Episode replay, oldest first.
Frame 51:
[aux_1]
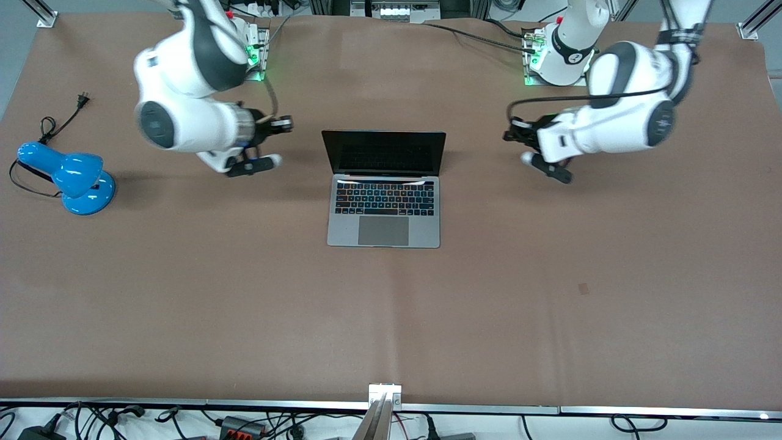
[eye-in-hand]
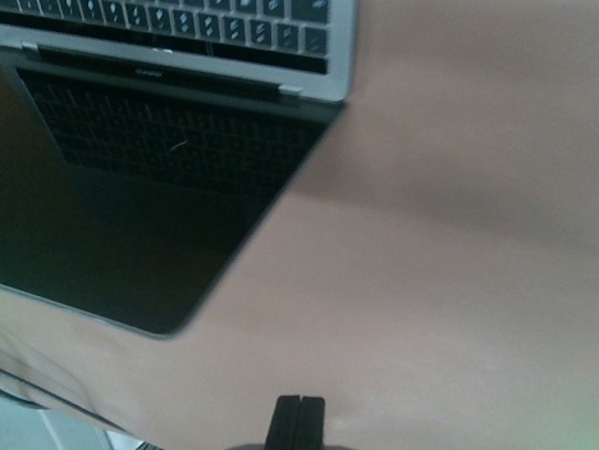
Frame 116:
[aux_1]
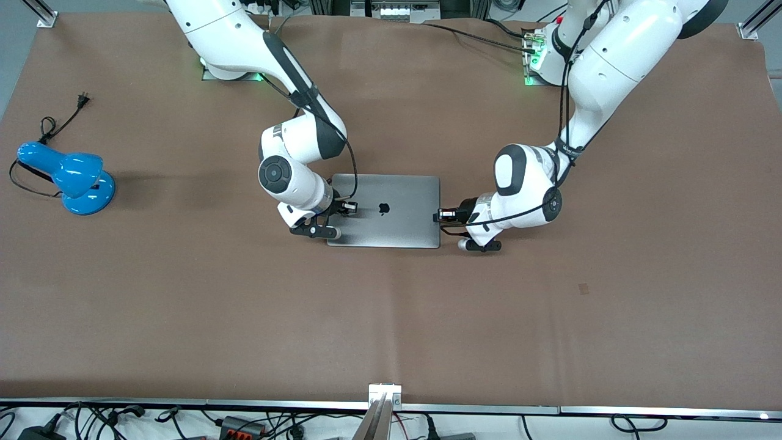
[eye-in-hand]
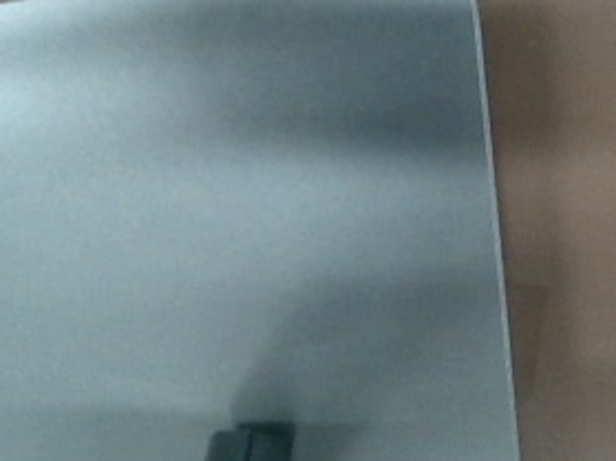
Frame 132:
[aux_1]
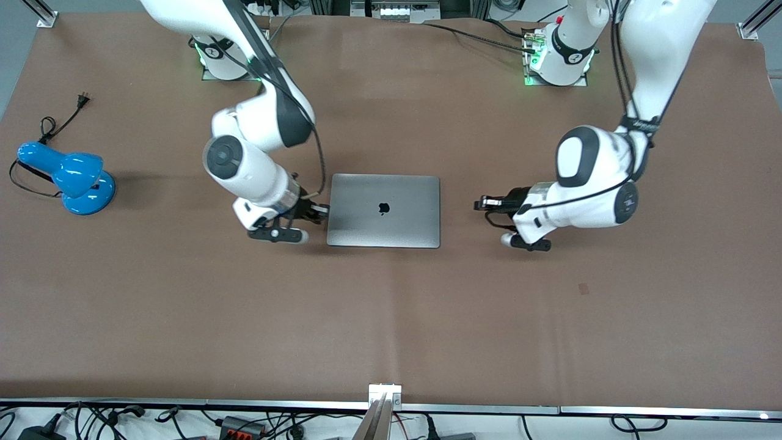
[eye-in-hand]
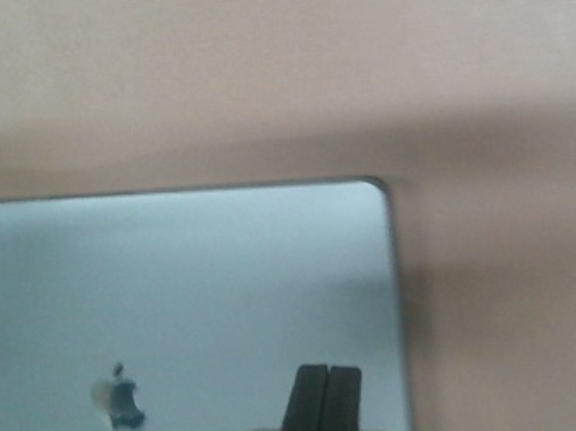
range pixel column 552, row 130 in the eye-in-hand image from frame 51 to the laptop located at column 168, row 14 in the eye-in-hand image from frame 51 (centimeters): 26
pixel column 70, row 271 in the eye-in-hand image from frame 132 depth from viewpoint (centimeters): 36
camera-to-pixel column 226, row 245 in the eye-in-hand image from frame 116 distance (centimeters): 15
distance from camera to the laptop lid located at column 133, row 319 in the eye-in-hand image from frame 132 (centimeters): 35
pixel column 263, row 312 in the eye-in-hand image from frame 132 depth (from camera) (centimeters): 32
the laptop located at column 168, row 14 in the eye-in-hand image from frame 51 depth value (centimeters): 34
